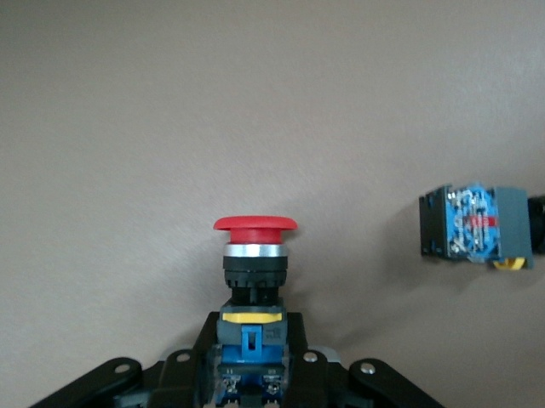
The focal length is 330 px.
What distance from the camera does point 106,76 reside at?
187 mm

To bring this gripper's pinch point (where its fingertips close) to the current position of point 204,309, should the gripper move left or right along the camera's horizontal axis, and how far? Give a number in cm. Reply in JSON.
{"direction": "left", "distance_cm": 2.6}

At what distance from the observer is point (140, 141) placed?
7.19 inches

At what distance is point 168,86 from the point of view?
0.187m

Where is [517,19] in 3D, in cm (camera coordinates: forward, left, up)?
(19.4, -14.3, 11.1)

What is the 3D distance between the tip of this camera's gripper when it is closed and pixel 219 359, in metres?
0.033

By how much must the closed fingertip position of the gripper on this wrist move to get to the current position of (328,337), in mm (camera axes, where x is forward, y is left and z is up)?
(6, -38, -5)

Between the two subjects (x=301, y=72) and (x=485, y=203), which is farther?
(x=301, y=72)

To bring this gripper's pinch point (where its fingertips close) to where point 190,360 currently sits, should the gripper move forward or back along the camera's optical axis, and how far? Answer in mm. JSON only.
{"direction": "back", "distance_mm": 49}

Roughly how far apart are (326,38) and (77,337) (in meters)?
0.213

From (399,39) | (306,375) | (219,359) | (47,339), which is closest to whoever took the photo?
(306,375)

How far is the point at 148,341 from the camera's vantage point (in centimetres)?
16.9

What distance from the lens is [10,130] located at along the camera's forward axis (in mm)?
183

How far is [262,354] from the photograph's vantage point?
5.28 inches

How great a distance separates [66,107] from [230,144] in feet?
0.313

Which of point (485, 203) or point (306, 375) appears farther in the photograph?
point (485, 203)

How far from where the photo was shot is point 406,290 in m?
0.174

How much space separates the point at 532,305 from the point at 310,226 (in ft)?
0.409

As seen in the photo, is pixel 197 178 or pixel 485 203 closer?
pixel 485 203

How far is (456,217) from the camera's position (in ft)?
0.497

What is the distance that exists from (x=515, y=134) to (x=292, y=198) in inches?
5.20

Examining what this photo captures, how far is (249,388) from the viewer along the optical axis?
12.9cm

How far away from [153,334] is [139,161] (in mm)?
92

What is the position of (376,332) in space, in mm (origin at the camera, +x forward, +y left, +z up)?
(171, -53, -65)

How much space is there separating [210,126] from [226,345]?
0.114 meters

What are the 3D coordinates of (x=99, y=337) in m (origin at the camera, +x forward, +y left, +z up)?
(0.169, 0.091, -0.067)

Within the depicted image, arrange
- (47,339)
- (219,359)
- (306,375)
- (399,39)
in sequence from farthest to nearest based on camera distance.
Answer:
(399,39) > (47,339) > (219,359) > (306,375)
